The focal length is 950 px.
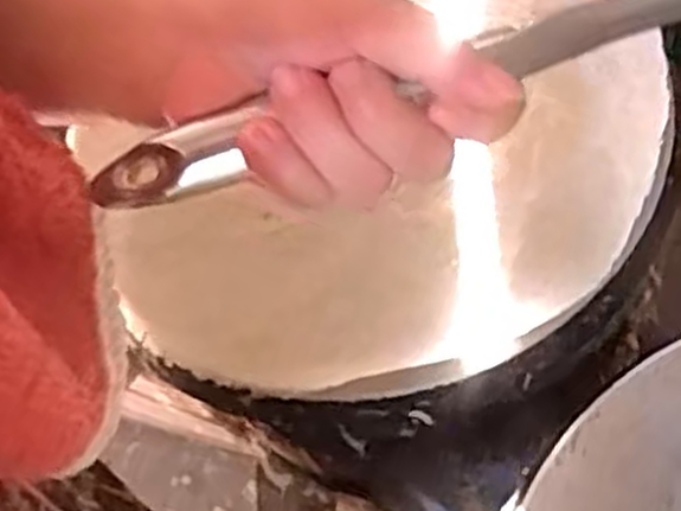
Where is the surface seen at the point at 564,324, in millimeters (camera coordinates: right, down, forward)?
(124, 38, 519)

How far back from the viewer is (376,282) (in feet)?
1.793

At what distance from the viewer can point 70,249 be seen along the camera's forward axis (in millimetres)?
297

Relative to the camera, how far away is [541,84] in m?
0.579

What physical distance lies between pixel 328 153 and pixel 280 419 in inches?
11.52

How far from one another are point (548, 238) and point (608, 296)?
4.7cm

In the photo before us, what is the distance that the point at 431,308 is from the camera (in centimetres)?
53.1

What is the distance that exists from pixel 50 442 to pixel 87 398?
16 millimetres

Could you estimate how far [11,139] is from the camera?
0.911ft

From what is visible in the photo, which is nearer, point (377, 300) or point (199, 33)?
point (199, 33)

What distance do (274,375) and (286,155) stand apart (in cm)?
26.6

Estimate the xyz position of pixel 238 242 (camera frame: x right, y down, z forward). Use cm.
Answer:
(-5.8, -0.9, 56.9)

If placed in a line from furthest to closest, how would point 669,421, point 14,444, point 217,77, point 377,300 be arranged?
point 377,300, point 669,421, point 217,77, point 14,444

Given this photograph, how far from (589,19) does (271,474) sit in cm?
58.5

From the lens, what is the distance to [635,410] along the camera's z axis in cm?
48.7

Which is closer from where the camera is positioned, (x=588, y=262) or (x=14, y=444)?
(x=14, y=444)

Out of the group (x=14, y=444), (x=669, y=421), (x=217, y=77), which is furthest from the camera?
(x=669, y=421)

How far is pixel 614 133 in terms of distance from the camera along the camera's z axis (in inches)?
21.89

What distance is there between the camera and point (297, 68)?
0.280 m

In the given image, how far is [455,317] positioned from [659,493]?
0.454 feet

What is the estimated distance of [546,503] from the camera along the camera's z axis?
47.3 cm

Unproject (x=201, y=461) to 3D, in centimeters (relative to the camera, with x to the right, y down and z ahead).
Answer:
(-18.9, 28.6, 143.2)

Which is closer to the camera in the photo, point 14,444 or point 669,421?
point 14,444
